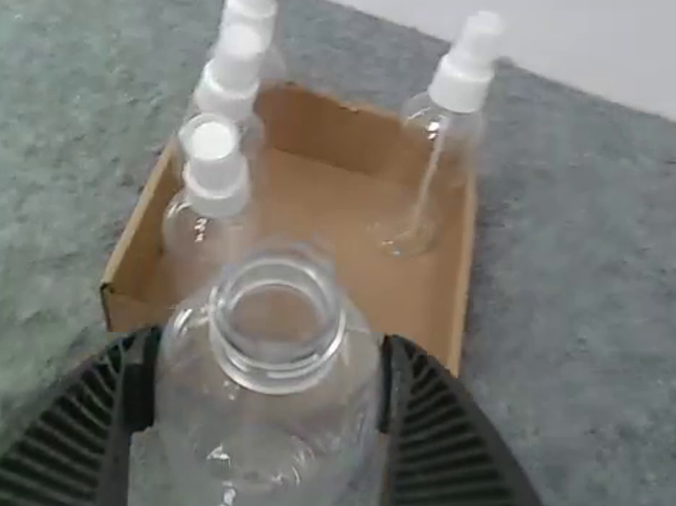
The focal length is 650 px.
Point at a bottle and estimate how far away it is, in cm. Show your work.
Location: (269, 388)
Edges: (156, 401), (380, 401)
Size in the image = 380 − 156 = 224 px
Physical size ≈ 4.2 cm
Depth = focal length × physical size / size in the image = 650 × 4.2 / 224 = 12.2 cm
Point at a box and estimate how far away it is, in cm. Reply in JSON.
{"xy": [334, 160], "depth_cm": 37.8}
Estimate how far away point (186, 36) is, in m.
0.49
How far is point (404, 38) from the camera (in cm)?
53.6
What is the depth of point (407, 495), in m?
0.09
